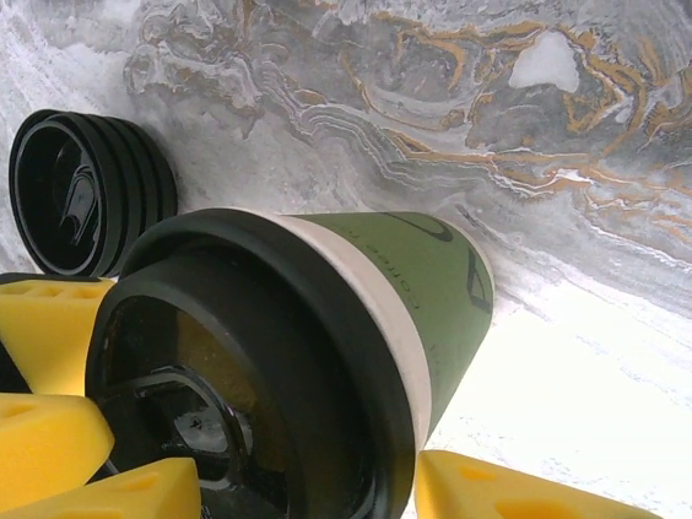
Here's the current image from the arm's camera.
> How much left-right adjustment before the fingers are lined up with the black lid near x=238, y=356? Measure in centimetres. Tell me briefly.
Just about 1.2 centimetres left.
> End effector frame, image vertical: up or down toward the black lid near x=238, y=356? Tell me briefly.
Up.
